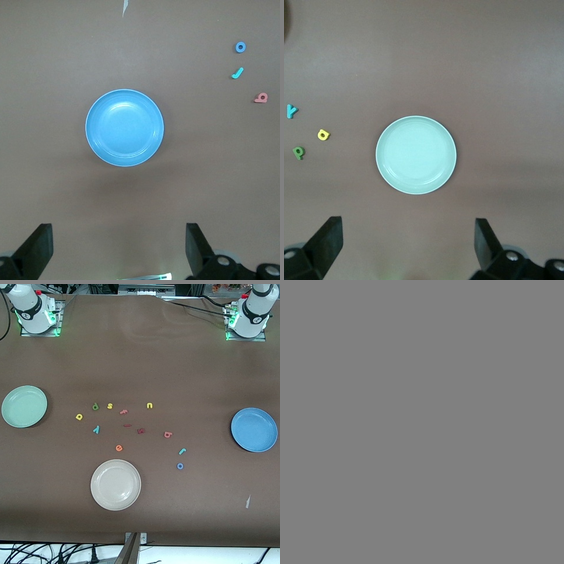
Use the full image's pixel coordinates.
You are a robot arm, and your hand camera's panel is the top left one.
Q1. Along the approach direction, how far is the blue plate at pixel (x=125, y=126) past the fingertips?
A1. It's 431mm.

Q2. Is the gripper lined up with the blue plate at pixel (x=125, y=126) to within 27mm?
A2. no

